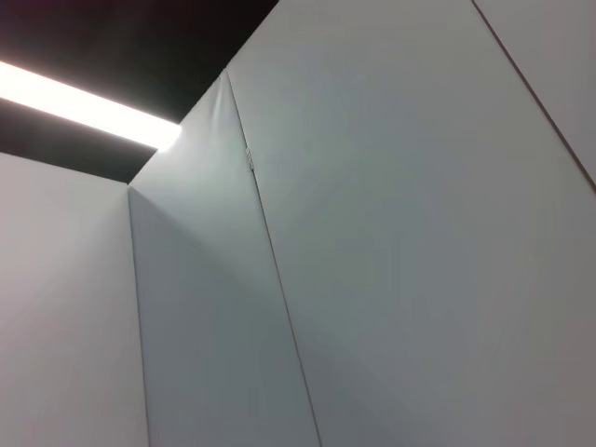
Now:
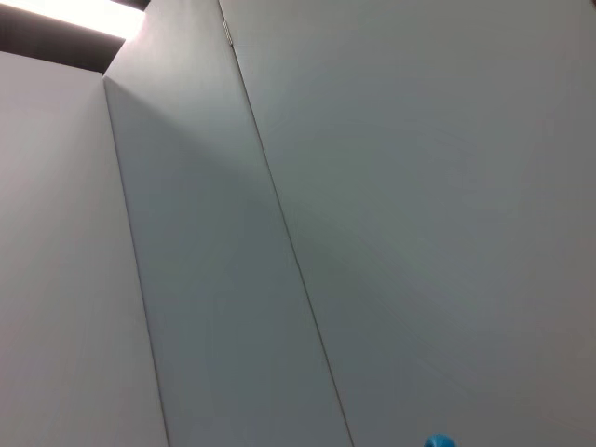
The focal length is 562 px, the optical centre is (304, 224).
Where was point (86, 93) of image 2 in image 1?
[110, 201]
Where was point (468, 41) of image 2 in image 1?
[467, 188]
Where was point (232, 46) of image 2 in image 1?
[253, 170]
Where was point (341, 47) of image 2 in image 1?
[353, 181]
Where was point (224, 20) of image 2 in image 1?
[247, 147]
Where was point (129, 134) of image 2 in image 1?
[148, 241]
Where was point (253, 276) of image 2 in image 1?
[260, 389]
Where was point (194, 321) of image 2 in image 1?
[196, 432]
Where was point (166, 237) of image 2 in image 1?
[174, 344]
